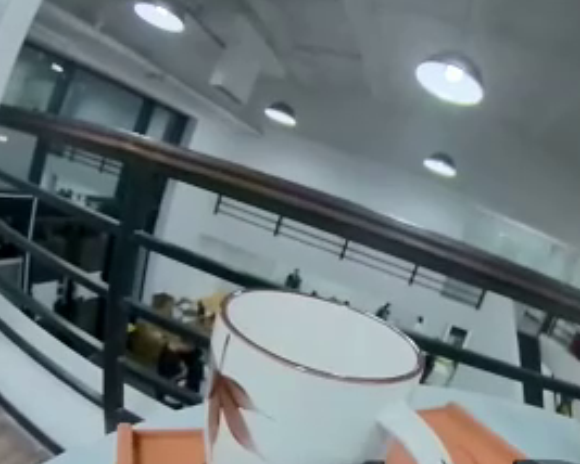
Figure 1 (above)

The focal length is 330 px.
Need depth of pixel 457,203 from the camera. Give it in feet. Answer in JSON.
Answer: {"value_ft": 18.4}
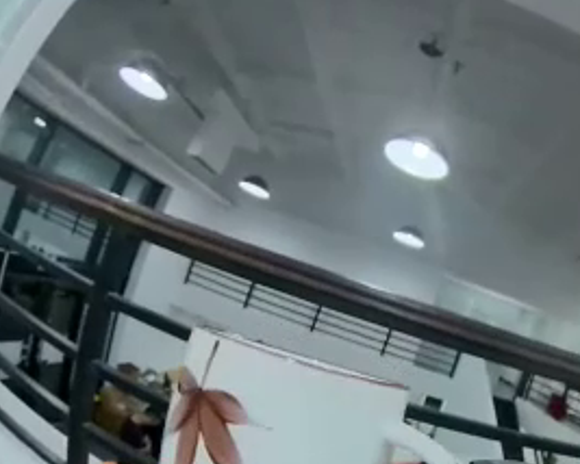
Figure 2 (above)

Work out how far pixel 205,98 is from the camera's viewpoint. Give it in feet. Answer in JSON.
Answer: {"value_ft": 14.1}
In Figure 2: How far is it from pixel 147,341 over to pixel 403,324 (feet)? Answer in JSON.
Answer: {"value_ft": 21.3}
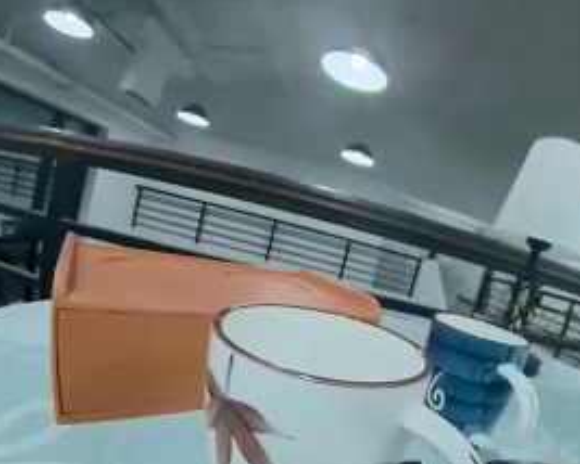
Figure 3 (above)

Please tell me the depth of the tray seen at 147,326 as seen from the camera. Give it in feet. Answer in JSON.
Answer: {"value_ft": 0.6}
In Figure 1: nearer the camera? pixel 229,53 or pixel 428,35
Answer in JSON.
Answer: {"value": "pixel 428,35"}
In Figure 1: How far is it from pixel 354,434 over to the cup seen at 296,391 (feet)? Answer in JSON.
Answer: {"value_ft": 0.1}
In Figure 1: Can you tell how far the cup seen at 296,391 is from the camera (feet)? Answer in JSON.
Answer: {"value_ft": 0.3}
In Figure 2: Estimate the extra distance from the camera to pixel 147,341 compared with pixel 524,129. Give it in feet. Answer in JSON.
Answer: {"value_ft": 11.3}
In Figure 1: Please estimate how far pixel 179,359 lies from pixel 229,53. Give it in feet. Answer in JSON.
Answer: {"value_ft": 12.3}
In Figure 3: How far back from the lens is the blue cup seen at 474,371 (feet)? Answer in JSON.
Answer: {"value_ft": 0.5}
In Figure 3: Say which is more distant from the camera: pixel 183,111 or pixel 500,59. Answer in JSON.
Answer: {"value": "pixel 183,111"}
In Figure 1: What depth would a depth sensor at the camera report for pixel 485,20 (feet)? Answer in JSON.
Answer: {"value_ft": 8.6}
